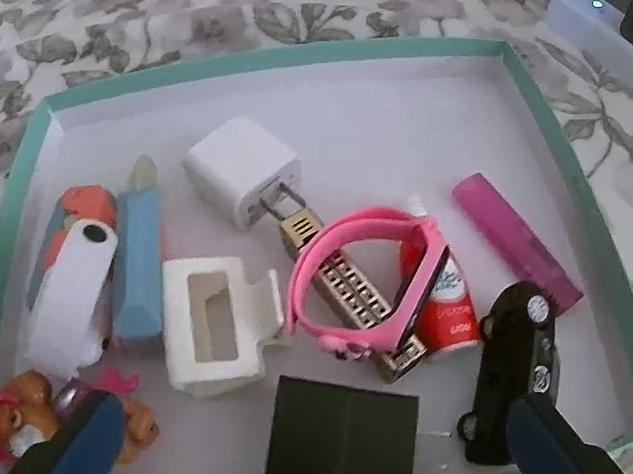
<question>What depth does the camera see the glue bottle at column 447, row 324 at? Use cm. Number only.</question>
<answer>17.0</answer>
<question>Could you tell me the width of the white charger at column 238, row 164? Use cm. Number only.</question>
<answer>4.3</answer>
